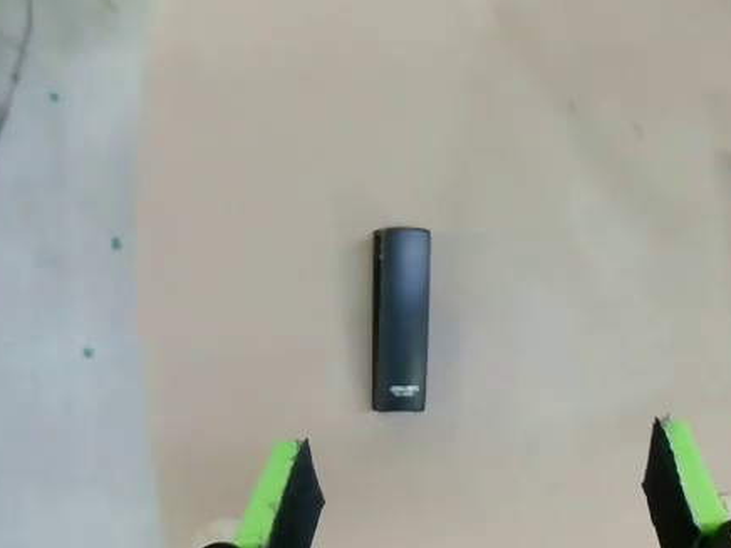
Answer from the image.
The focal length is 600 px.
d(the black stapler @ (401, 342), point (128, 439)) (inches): 39.5
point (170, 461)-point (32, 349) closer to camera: point (170, 461)
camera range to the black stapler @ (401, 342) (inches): 13.9
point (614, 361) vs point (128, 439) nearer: point (614, 361)
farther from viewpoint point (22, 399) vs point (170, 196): point (22, 399)
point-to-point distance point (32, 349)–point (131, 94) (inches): 23.6
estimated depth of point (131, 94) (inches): 50.5
